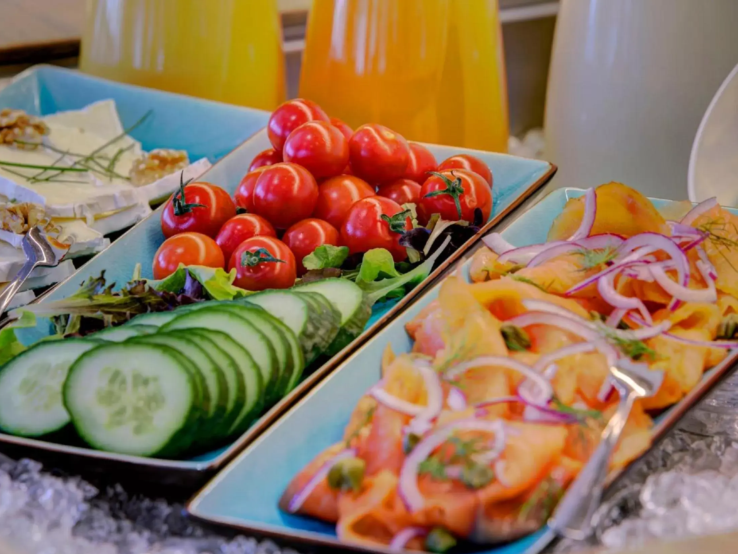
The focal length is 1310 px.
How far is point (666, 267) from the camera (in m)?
0.513
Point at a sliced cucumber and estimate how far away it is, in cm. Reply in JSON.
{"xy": [134, 398], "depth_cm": 46.0}
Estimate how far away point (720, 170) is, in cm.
65.2
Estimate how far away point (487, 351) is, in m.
0.468
